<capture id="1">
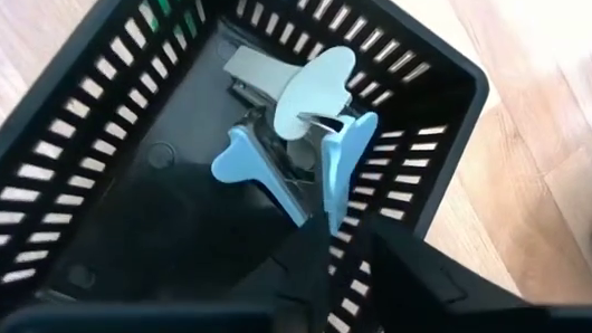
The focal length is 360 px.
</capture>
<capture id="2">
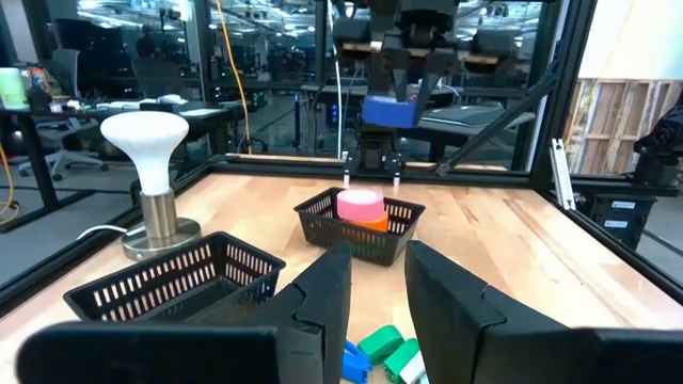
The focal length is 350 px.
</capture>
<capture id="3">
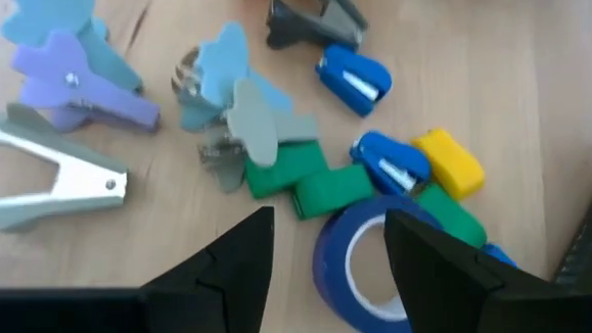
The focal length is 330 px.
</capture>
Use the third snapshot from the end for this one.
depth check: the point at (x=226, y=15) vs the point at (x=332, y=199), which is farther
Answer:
the point at (x=226, y=15)
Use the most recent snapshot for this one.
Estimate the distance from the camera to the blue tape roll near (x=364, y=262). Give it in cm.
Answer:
16.3 cm
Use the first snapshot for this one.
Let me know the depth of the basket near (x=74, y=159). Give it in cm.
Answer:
11.6 cm
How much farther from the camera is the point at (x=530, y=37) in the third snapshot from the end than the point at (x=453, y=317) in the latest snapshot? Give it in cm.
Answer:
12.8 cm
